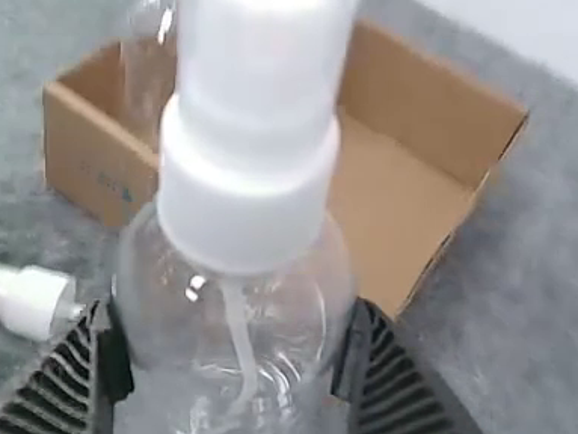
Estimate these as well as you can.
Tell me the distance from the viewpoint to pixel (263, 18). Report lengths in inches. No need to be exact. 3
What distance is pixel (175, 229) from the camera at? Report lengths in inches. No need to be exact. 4
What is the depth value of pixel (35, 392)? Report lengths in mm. 98
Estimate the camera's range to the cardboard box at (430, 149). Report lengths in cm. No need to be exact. 35
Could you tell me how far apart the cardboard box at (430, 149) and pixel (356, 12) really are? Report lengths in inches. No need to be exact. 6
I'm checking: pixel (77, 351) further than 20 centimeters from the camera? no
